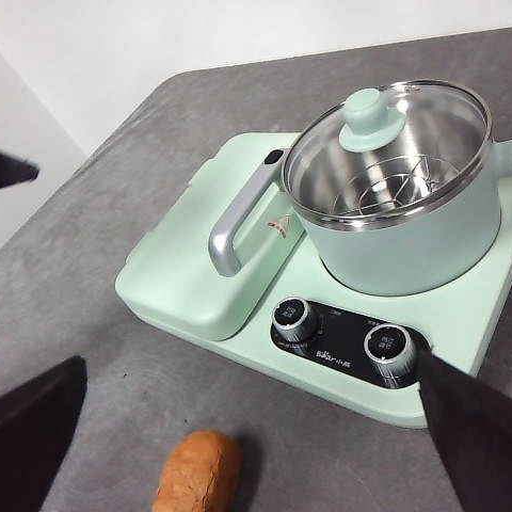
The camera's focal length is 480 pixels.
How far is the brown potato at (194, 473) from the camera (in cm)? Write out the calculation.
True size ≈ 5.9 cm
Opposite edges: (164, 466), (236, 485)
Apparent size = √((236 - 164)² + (485 - 466)²) = 74 px
Depth = focal length × true size / apparent size = 480 × 5.9 / 74 = 38.3 cm
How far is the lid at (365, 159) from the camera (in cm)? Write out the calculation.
True size ≈ 15.3 cm
Opposite edges: (283, 176), (490, 135)
Apparent size = √((490 - 283)² + (176 - 135)²) = 211 px
Depth = focal length × true size / apparent size = 480 × 15.3 / 211 = 34.8 cm
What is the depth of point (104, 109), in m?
1.394
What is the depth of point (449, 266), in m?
0.360
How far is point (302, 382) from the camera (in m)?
0.377
